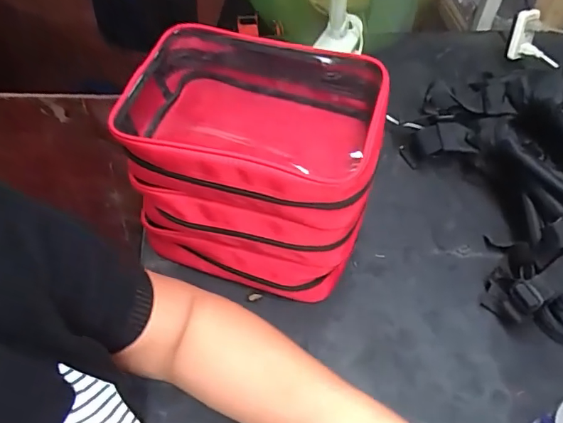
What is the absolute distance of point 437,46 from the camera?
3.015 ft

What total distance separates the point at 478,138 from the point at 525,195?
102mm

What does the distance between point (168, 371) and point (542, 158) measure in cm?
48.6

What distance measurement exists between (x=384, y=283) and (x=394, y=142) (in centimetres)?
26.2

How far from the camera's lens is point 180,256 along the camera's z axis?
0.554m

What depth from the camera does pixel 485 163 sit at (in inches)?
26.15

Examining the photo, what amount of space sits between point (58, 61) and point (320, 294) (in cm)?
152.3

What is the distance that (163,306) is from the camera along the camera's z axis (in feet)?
1.131

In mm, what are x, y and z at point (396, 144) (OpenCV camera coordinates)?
(179, -105, 740)

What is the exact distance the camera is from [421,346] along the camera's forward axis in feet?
1.728

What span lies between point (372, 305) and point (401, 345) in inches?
2.09

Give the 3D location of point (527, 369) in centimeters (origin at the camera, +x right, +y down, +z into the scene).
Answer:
(26.5, 16.9, 51.0)

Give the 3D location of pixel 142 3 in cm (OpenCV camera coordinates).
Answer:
(-43.1, -64.3, 147.4)

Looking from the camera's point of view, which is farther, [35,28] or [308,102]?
[35,28]

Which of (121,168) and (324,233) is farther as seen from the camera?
(121,168)

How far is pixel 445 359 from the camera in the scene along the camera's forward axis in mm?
519

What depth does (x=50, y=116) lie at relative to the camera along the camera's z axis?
1.074 metres

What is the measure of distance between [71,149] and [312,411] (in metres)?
1.012

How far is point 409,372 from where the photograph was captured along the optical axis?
0.512 meters

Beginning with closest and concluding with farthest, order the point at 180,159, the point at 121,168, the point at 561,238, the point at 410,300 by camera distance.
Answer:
the point at 180,159 < the point at 561,238 < the point at 410,300 < the point at 121,168

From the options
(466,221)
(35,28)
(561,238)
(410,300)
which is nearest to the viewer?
(561,238)

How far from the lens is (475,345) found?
1.729 feet

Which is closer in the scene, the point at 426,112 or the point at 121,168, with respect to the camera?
the point at 426,112
